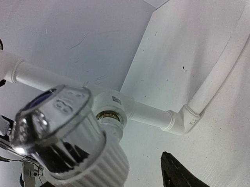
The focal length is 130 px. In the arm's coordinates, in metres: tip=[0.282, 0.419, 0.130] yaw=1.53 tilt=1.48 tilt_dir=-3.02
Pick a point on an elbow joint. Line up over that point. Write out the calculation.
Elbow joint: pixel (183, 119)
Spot straight below the gripper: (211, 169)
Gap right in the picture ≈ 0.002 m
Gap up in the picture ≈ 0.083 m
Picture right, in the arm's axes = (cos(yaw), sin(yaw)) = (cos(1.53), sin(1.53)) = (0.041, 0.999)
Picture up, in the arm's axes = (-sin(yaw), cos(yaw)) = (-0.999, 0.041)
Move = gap right * picture right + gap up * picture up = 0.002 * (0.041, 0.999) + 0.083 * (-0.999, 0.041) = (-0.083, 0.005) m
Goal = tip + move = (0.282, 0.419) + (-0.083, 0.005) = (0.199, 0.424) m
Distance to move = sqrt((-0.083)^2 + 0.005^2) = 0.083 m
Lined up before moving (within 0.02 m)? 0.083 >= 0.02, so no
